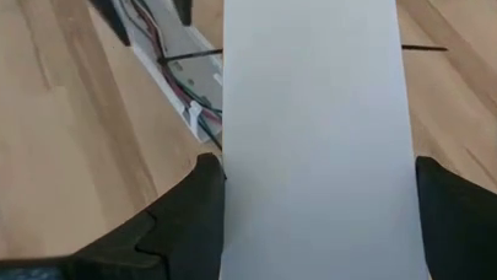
**which direction should the robot hand go, and how much, to face the strip seen at x=324, y=269 straight on**
Left by 0.1 centimeters / down by 1.8 centimeters.

